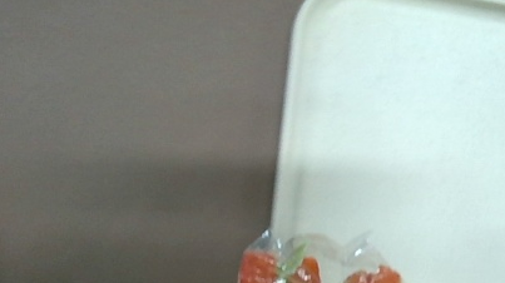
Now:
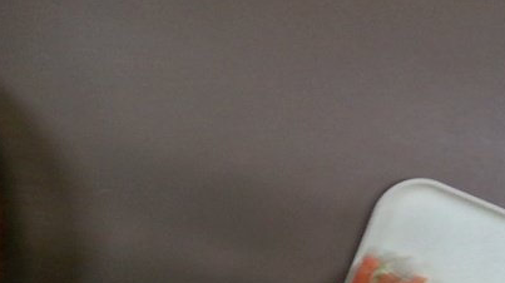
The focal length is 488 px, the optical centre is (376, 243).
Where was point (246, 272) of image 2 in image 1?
[152, 165]
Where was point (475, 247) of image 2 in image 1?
[440, 58]
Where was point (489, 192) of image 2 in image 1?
out of view
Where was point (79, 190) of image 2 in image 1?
out of view
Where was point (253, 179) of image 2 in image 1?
[125, 34]
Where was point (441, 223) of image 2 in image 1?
[387, 35]
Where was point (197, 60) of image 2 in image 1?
out of view
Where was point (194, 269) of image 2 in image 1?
[88, 177]
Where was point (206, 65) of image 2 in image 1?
out of view
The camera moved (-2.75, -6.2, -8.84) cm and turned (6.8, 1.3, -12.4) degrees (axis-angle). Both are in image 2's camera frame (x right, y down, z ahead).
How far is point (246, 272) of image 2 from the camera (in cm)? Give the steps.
In image 1: (152, 165)
Lens distortion: small
With the camera's turn undone = (152, 165) rotated by (-6.8, -1.3, 12.4) degrees = (158, 176)
Disparity in y = 176 - 272 = -96 px
Pixels from centre = 176 - 243 = -67 px
Depth = (focal length * move down - pixels from centre * move ahead) / disparity = (488 * (-6.2) - (-67) * (-8.84)) / (-96) = (-3025.6 - 592.28) / (-96) = -3617.88 / (-96) = 37.7 cm
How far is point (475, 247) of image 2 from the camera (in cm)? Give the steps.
In image 1: (440, 58)
Lens distortion: small
With the camera's turn undone = (440, 58) rotated by (-6.8, -1.3, 12.4) degrees = (457, 138)
Disparity in y = 138 - 247 = -109 px
Pixels from centre = 138 - 243 = -105 px
Depth = (focal length * move down - pixels from centre * move ahead) / disparity = (488 * (-6.2) - (-105) * (-8.84)) / (-109) = (-3025.6 - 928.2) / (-109) = -3953.8 / (-109) = 36.3 cm
